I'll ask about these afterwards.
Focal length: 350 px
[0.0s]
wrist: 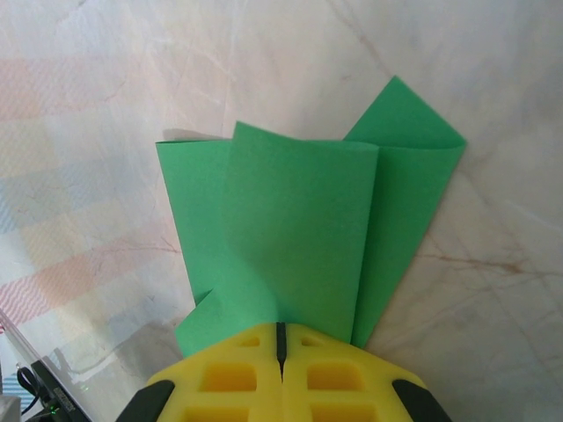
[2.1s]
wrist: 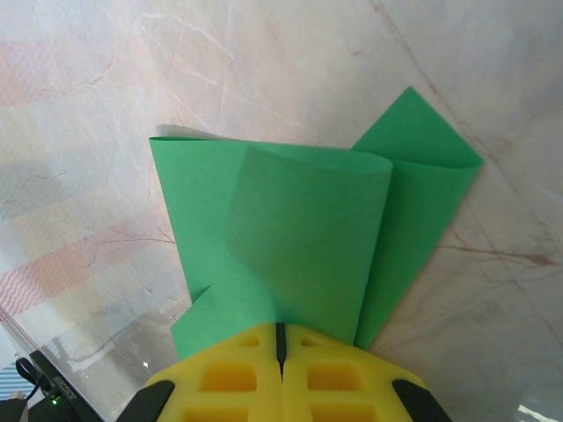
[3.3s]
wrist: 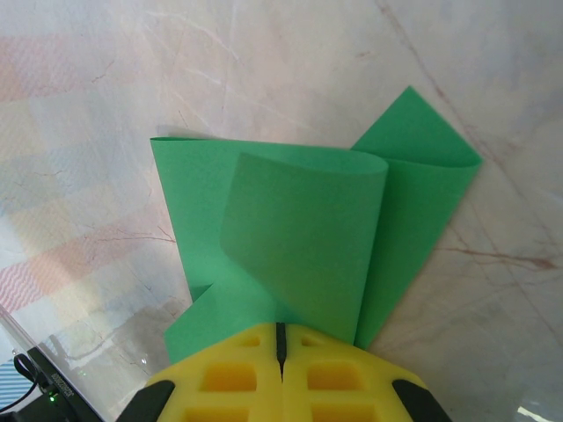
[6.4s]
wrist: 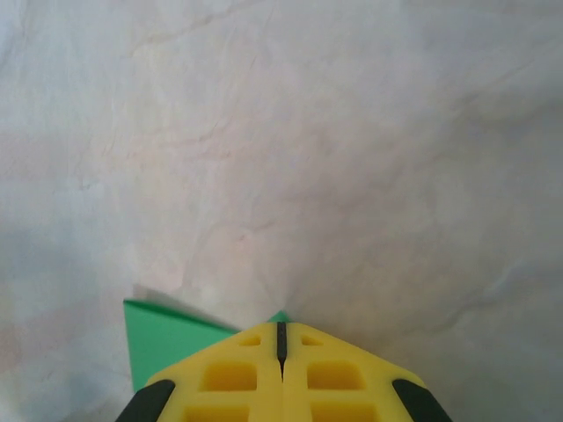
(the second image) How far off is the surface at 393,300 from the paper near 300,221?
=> Looks like 2.4 cm.
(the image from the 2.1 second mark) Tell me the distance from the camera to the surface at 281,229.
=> It's about 7.8 cm away.
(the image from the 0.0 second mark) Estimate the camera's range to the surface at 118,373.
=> Estimated at 21.8 cm.
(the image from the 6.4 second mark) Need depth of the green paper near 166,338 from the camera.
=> It's 12.2 cm away.
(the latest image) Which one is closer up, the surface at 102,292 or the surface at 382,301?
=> Should be the surface at 382,301.
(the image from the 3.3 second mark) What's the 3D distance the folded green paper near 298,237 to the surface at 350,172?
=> Best guess: 2.1 cm.
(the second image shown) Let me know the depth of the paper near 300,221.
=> Roughly 7.3 cm.
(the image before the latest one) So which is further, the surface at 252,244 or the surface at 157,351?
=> The farther one is the surface at 157,351.
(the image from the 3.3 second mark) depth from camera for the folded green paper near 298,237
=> Around 7.5 cm.
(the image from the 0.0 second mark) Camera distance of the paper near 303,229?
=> Around 7.4 cm.
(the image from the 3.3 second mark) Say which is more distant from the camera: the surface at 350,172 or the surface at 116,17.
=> Farther: the surface at 116,17
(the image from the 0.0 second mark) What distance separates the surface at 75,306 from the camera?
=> 23.1 cm from the camera.
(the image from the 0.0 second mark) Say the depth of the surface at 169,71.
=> 8.7 cm or so.
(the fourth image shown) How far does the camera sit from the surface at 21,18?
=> Somewhere near 14.3 cm.
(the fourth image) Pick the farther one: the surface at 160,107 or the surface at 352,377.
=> Probably the surface at 160,107.
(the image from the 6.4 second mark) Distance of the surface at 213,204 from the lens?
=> The surface at 213,204 sits about 10.2 cm away.
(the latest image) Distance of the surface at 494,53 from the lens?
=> Close to 6.1 cm.
